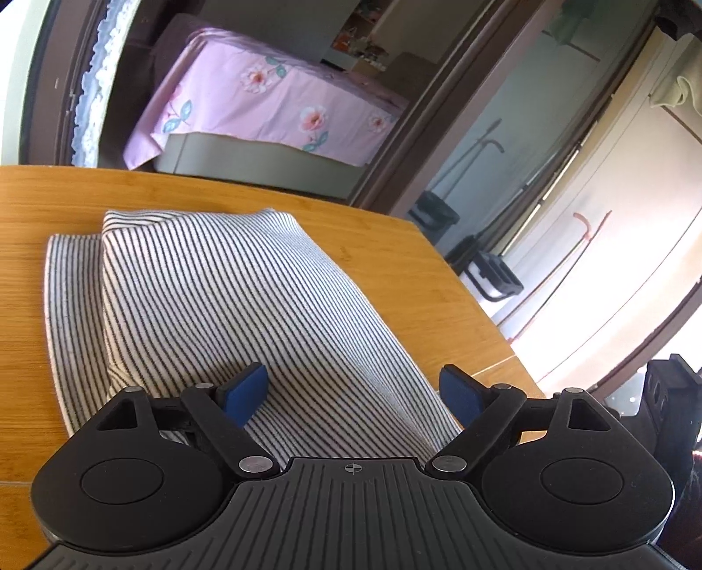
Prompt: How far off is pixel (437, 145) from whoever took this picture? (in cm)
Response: 71.1cm

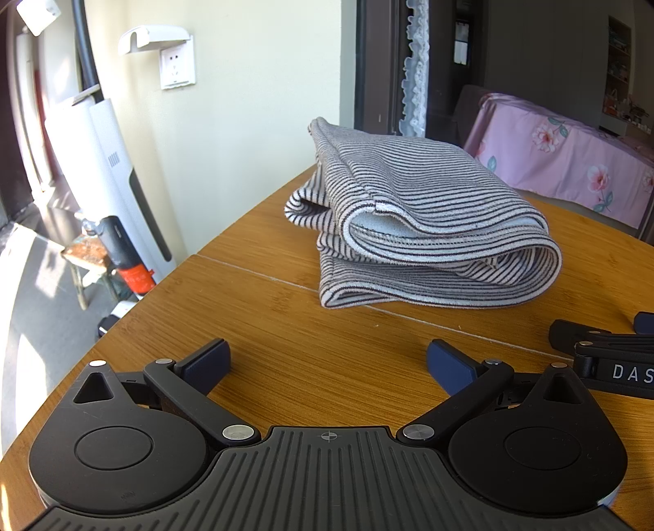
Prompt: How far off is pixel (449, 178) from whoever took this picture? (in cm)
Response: 19.0cm

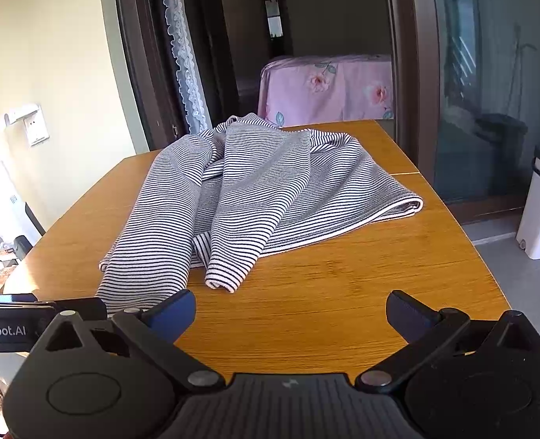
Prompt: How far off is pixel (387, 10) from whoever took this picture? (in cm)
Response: 65.9cm

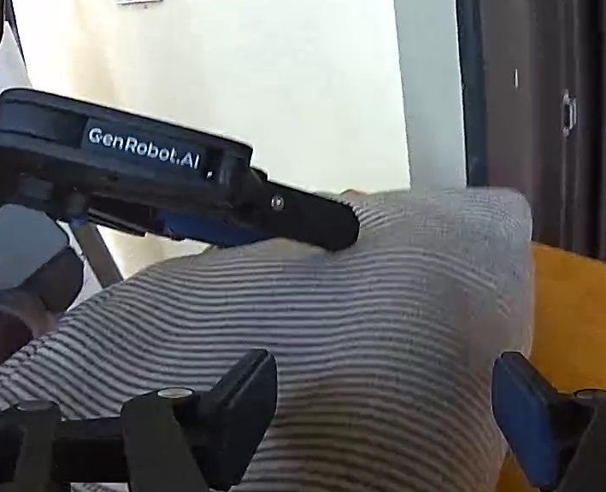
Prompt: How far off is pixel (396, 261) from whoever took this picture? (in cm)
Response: 21.2cm

